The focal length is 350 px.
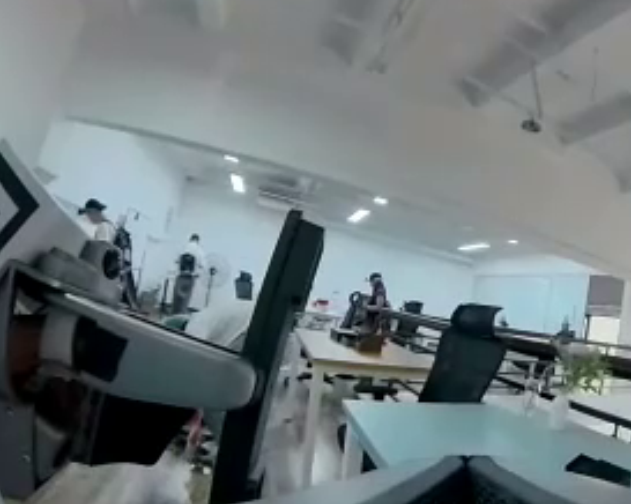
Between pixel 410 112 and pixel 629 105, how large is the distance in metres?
2.517

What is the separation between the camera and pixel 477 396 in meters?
1.297

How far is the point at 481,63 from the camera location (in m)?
3.109

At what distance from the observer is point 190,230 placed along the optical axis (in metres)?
6.790

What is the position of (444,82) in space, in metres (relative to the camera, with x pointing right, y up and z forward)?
(1.318, 1.973, 3.611)

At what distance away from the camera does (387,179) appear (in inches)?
147.37

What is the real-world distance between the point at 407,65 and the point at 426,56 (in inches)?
10.74

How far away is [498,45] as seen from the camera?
9.134 ft

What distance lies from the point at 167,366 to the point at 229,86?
3920 millimetres

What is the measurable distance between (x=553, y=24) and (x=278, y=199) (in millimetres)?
4894

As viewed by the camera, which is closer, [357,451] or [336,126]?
[357,451]

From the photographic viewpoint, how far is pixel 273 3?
312.2 cm

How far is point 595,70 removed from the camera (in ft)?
8.277

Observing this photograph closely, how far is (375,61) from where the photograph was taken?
11.344 ft

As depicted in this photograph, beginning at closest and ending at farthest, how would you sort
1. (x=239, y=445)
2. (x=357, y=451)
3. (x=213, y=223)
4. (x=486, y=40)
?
1. (x=239, y=445)
2. (x=357, y=451)
3. (x=486, y=40)
4. (x=213, y=223)

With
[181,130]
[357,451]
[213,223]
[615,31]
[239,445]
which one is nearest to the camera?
[239,445]

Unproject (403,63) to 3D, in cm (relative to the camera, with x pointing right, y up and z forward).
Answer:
(80.6, 205.9, 353.6)

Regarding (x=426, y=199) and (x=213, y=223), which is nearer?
(x=426, y=199)

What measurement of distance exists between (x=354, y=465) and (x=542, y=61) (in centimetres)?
343.2

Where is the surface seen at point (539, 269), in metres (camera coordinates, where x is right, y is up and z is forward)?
(3.612, -0.235, 4.887)

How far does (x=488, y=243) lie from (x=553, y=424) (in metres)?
4.834

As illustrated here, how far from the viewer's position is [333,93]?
144.88 inches

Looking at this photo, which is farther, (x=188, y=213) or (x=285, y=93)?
(x=188, y=213)
